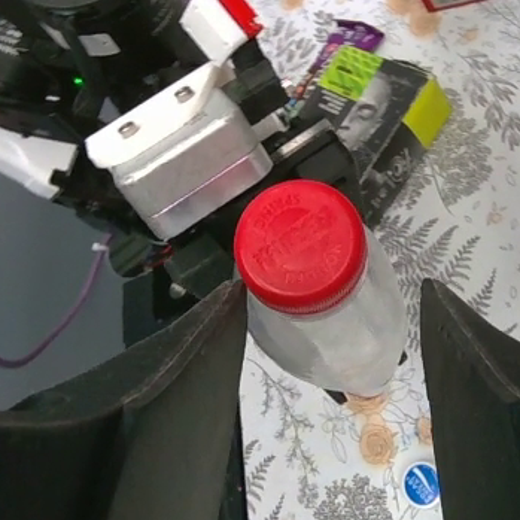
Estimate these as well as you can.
[request] Looking at the red cap at (300, 248), how wide is it, in cm? No need to be exact. Digits only.
[reply] 3
[request] Hey, which is nearer the camera, the red cap at (300, 248) or the blue-white cap at (422, 487)?
[reply] red cap
[request] What's the depth of the bottle at (327, 301) in this frame, in cm? No need to be exact. Digits only.
[reply] 13
